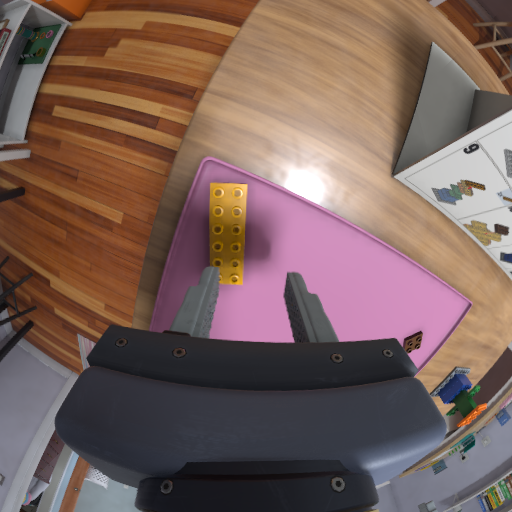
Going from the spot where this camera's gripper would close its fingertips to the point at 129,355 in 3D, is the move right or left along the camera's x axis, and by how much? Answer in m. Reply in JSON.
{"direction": "left", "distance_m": 0.037}

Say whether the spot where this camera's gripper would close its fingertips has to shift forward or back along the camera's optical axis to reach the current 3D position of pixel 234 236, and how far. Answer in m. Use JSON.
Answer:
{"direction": "forward", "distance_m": 0.043}

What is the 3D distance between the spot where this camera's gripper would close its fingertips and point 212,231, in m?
0.067

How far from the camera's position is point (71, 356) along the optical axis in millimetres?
1331

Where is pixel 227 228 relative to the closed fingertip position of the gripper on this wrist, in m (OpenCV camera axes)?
(-0.022, -0.042, 0.040)

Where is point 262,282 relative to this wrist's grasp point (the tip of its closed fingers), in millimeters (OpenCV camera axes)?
(9, 8, 68)

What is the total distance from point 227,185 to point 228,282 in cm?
9.2

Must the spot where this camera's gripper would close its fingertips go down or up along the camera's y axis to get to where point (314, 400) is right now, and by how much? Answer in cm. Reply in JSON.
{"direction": "down", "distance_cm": 2.0}

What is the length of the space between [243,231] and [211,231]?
1.12 inches

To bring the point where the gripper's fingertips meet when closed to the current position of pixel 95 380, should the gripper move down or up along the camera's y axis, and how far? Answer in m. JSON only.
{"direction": "down", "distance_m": 0.016}

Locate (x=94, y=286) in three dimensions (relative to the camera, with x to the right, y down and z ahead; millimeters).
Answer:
(-910, 172, 1084)

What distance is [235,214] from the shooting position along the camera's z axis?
197 millimetres

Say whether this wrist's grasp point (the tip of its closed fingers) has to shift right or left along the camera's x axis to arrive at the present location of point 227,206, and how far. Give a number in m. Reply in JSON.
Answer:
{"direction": "left", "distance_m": 0.022}

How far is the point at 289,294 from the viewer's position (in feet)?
0.478

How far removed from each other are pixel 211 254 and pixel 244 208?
5.2 cm

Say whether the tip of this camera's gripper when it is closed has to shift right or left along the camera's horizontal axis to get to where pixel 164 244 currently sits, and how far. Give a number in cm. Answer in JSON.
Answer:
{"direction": "left", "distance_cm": 8.8}

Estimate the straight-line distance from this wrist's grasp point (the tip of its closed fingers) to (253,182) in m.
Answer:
0.087

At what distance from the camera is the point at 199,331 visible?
95 millimetres

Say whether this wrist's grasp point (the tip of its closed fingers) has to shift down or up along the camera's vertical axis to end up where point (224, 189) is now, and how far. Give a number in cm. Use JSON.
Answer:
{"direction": "up", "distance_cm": 7.4}

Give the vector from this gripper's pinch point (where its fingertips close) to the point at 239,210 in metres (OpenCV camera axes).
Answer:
(-0.012, -0.057, 0.033)
